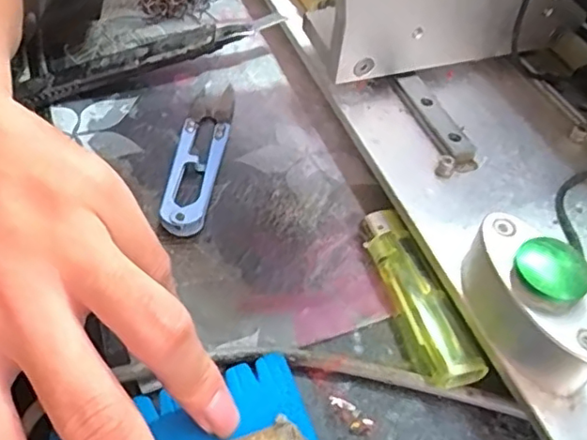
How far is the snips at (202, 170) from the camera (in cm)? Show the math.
Endpoints: (218, 87), (175, 237)
Real size ≈ 7.4 cm
Size in pixels = sqrt((218 - 175)^2 + (237 - 87)^2) = 156 px
Focal length ≈ 590 px
Distance = focal length * real size / size in pixels = 590 * 7.4 / 156 = 28.0 cm
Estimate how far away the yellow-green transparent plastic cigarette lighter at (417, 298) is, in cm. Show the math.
Endpoints: (365, 217), (466, 386)
Real size ≈ 7.7 cm
Size in pixels = sqrt((466 - 365)^2 + (386 - 217)^2) = 197 px
Distance = focal length * real size / size in pixels = 590 * 7.7 / 197 = 23.1 cm
